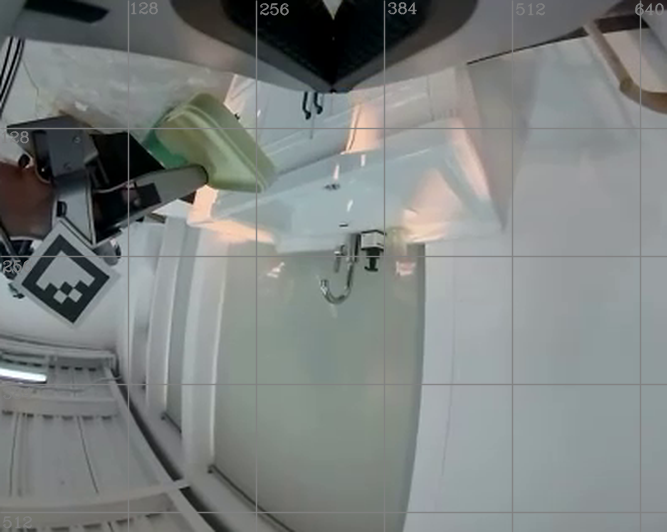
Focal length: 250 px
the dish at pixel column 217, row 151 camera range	7.6in
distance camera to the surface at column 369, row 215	33.3in
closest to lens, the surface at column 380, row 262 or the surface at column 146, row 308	the surface at column 380, row 262
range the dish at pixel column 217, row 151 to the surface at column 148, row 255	146.4in
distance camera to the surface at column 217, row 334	76.1in
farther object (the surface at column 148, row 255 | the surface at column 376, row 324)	the surface at column 148, row 255
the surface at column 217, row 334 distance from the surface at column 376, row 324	56.1in
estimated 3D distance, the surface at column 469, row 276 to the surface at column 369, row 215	15.1in
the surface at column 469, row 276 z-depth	29.0in
